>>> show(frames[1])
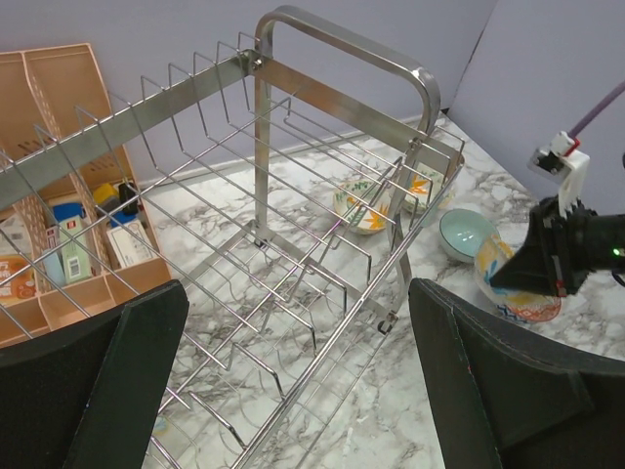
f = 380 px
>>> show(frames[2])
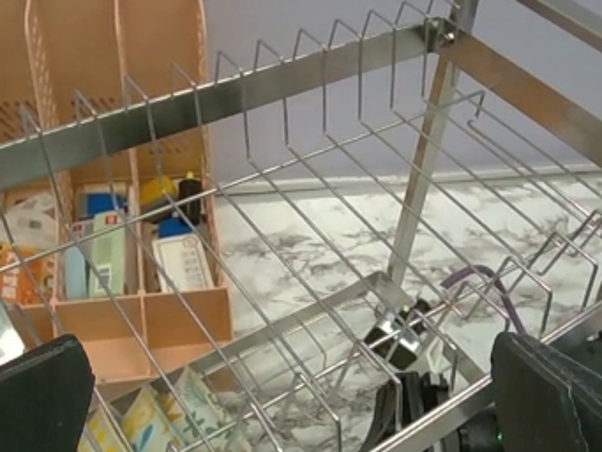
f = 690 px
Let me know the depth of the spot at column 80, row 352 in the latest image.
Approximately 5.8 inches.

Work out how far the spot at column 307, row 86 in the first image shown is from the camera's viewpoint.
About 15.1 inches from the camera.

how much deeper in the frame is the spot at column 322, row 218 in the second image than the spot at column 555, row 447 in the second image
Estimated 30.8 inches.

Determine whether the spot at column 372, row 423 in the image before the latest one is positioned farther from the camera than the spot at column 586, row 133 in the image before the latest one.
no

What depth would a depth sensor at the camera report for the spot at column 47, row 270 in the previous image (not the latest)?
Roughly 21.8 inches.

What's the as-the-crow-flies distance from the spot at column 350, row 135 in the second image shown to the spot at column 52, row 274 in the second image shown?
16.8 inches or so.

